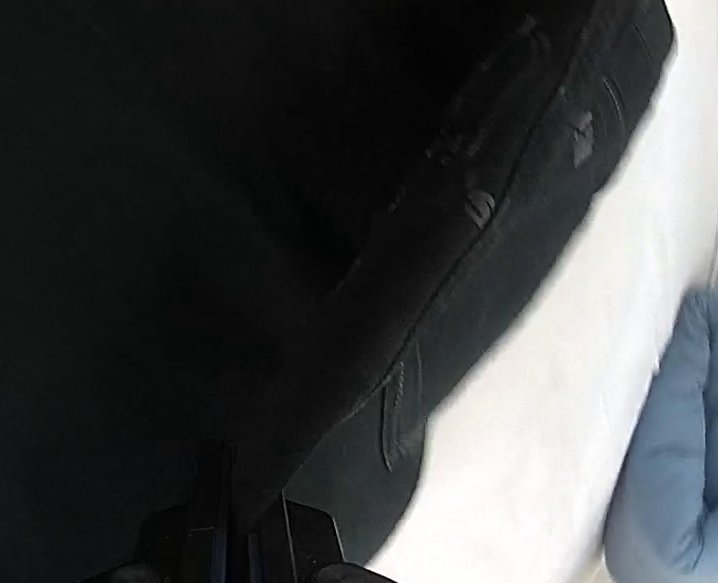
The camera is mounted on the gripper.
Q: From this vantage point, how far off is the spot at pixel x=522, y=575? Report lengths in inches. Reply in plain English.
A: It's about 26.3 inches away.
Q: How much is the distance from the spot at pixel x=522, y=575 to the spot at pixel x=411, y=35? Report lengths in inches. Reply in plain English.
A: Looks like 25.4 inches.
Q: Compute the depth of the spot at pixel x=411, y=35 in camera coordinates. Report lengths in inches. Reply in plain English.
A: It's about 8.9 inches away.
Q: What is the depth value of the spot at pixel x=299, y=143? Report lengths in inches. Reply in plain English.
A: The spot at pixel x=299, y=143 sits about 8.1 inches away.
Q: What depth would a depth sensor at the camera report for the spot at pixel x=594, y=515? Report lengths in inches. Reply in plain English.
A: 34.5 inches, roughly.
